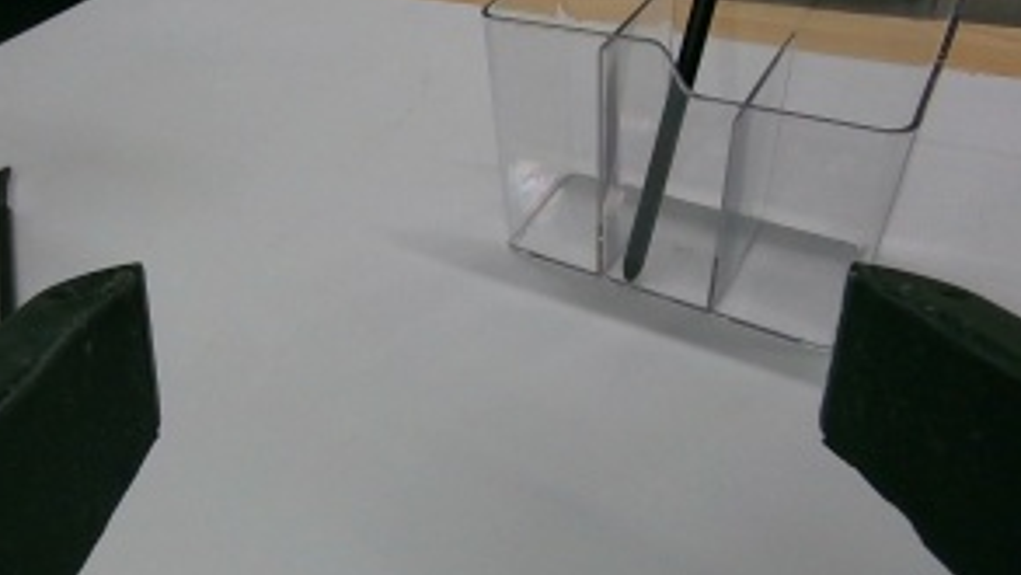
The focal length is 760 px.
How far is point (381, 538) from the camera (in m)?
0.220
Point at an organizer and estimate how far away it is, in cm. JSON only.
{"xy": [824, 54], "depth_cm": 24.3}
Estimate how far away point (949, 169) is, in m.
0.302
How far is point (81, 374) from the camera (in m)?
0.076
